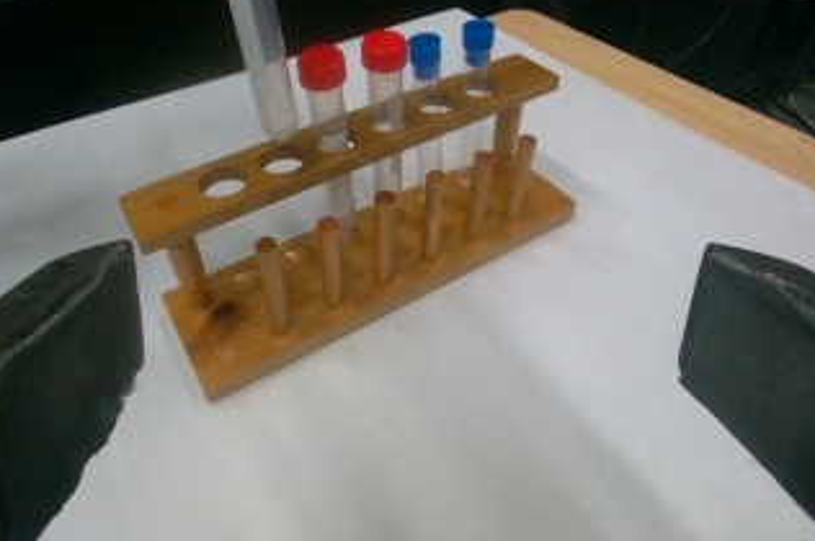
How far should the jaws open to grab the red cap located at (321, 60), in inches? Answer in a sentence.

I'd put it at 0.7 inches.

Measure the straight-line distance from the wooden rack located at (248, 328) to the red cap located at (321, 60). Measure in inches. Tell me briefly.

roughly 5.3 inches

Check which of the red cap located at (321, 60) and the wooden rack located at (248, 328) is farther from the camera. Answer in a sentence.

The wooden rack is the more distant one.

